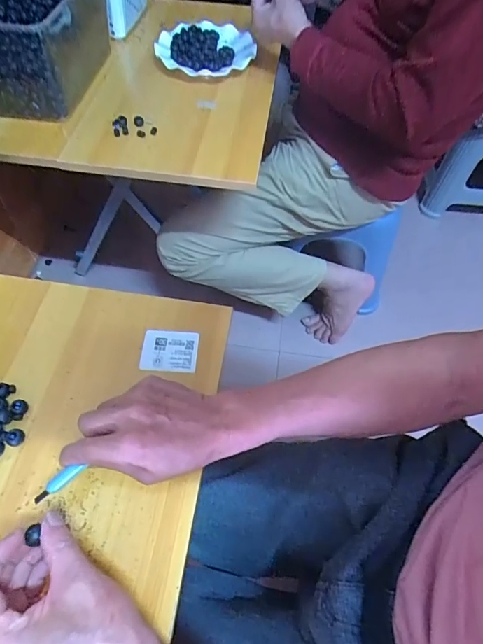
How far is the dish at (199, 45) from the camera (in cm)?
73.9
